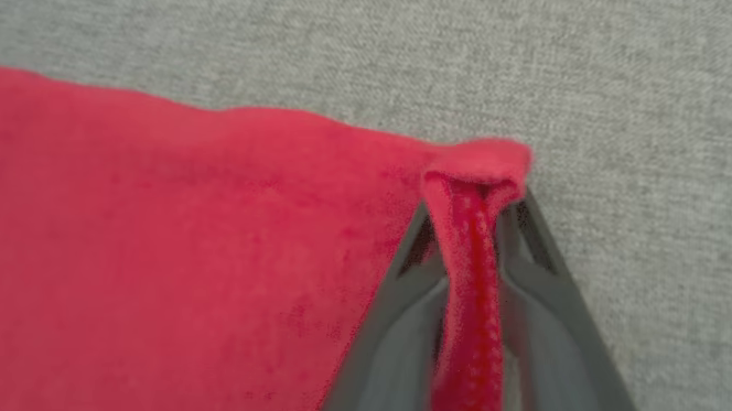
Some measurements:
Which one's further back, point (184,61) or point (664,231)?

point (184,61)

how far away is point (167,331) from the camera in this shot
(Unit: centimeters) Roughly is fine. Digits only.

10

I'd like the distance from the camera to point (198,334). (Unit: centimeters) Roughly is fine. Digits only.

10

